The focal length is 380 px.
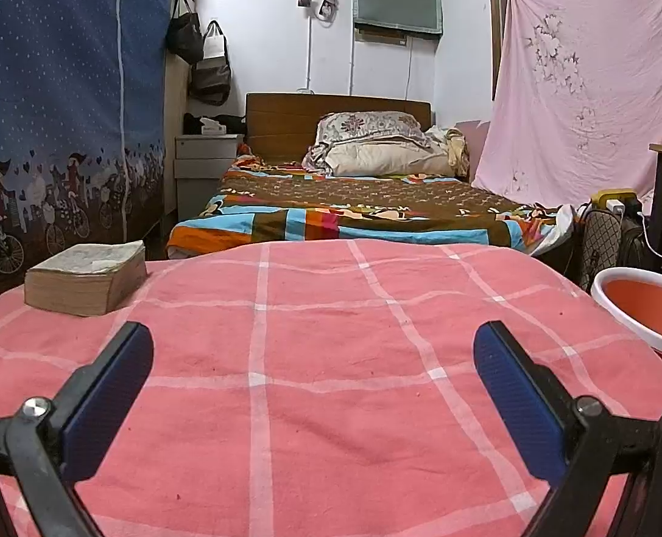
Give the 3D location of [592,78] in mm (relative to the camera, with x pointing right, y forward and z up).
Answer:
(1127, 1141, 747)

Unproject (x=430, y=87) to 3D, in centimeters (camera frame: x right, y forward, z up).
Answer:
(82.3, 269.1, 143.5)

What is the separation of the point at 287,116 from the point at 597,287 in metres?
2.51

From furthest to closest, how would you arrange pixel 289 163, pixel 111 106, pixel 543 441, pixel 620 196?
pixel 289 163 → pixel 111 106 → pixel 620 196 → pixel 543 441

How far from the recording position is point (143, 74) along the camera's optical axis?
133.8 cm

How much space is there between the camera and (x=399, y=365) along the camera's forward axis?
224 mm

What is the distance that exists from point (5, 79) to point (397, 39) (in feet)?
9.09

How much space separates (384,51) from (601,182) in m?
2.05

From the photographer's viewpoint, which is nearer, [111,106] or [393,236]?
[393,236]

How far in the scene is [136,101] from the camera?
1.30 meters

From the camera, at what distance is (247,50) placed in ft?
7.93

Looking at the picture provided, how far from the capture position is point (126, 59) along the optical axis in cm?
113.8

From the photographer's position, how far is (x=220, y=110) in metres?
2.53

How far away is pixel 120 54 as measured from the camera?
1075mm

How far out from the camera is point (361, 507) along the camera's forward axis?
0.13 m

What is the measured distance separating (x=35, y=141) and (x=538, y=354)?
1048mm

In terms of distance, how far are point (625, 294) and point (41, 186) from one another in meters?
1.27

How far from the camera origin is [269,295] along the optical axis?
31.7cm

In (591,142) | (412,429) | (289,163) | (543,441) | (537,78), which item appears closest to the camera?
(543,441)

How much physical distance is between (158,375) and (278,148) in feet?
8.51

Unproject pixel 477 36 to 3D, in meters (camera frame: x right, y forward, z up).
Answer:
(0.999, 1.977, 1.480)

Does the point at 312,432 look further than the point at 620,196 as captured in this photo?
No
